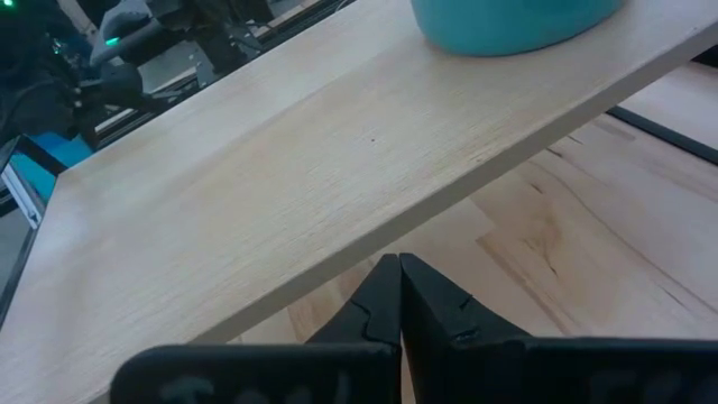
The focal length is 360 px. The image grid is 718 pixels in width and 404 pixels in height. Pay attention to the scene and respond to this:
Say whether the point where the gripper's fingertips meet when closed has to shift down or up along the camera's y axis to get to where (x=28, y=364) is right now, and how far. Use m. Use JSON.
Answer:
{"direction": "down", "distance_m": 0.045}

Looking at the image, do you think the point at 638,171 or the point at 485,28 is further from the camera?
the point at 638,171

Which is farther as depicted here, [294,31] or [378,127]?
[294,31]

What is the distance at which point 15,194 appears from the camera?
0.56 meters

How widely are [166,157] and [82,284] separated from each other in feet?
0.27

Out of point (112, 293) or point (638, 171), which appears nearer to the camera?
point (112, 293)

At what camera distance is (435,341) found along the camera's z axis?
0.07m

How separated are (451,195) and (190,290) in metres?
0.10

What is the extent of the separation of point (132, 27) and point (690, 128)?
1074mm

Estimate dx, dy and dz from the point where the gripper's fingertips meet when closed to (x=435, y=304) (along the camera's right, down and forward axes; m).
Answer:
(0.004, 0.001, -0.037)

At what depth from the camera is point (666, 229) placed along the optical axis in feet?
0.74

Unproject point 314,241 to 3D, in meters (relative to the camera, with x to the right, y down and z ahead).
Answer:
(-0.016, 0.013, 0.131)

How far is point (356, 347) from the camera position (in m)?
0.04

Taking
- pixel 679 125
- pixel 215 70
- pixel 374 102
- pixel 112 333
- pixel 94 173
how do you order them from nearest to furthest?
pixel 112 333 < pixel 374 102 < pixel 94 173 < pixel 679 125 < pixel 215 70

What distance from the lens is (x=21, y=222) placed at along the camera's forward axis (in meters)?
0.58

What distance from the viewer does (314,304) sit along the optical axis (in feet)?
0.94

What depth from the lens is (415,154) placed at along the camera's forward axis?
14.1 cm

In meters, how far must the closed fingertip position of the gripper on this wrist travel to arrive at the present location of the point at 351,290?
0.18

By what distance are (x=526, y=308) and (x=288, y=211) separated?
166 mm

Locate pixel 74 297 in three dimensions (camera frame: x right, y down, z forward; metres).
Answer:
(-0.128, 0.042, 0.162)

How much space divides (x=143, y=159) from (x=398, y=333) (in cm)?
22.1

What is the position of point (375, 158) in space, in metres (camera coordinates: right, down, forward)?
(0.006, -0.019, 0.148)

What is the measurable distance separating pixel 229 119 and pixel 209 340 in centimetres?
13.7

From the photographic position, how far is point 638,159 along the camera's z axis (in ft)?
0.86

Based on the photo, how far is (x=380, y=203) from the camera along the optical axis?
132 mm

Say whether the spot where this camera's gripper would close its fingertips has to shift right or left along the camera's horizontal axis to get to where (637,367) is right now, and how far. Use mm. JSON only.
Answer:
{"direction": "right", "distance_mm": 17}

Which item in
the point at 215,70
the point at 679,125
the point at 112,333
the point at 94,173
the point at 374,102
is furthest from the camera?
the point at 215,70
